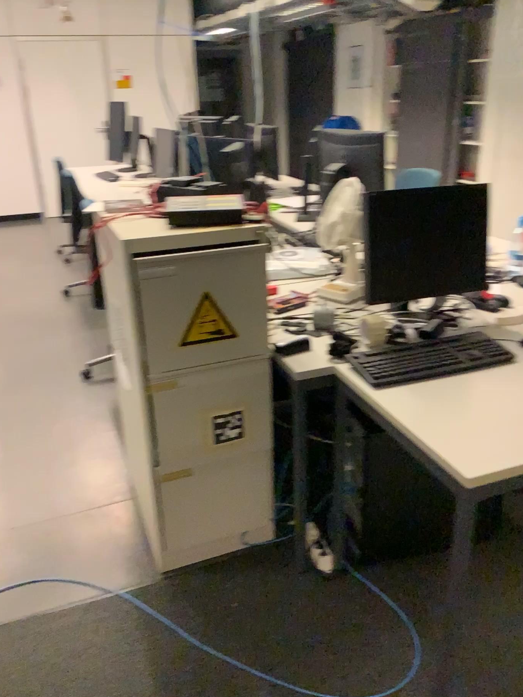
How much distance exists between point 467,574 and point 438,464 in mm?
883

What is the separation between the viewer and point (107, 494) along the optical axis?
7.97ft

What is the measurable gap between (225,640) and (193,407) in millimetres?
672

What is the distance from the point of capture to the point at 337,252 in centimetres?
217

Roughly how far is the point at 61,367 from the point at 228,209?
7.02 ft

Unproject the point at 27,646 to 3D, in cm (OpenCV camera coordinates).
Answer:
(-67, 85, 176)

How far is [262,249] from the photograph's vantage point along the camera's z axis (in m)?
1.75

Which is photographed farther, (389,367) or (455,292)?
(455,292)

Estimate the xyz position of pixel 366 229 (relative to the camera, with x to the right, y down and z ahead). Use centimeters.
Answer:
(32, -37, 188)

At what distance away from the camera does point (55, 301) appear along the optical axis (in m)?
4.70

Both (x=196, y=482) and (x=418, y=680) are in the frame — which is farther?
(x=196, y=482)

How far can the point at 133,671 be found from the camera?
1.67 meters

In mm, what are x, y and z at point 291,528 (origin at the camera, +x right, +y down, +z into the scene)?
(109, 645, 2194)

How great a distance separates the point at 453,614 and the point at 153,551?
3.11 ft

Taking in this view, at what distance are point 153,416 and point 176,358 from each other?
181 mm

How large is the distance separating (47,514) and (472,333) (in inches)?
65.8

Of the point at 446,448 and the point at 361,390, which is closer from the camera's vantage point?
the point at 446,448

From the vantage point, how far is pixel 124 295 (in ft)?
5.46

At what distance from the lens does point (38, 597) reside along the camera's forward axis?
194 centimetres

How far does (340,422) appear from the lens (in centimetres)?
195

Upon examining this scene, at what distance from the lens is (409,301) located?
205cm

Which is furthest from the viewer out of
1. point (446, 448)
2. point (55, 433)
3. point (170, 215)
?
point (55, 433)

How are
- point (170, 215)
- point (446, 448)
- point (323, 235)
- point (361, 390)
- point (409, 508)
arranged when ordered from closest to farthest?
point (446, 448), point (361, 390), point (170, 215), point (409, 508), point (323, 235)
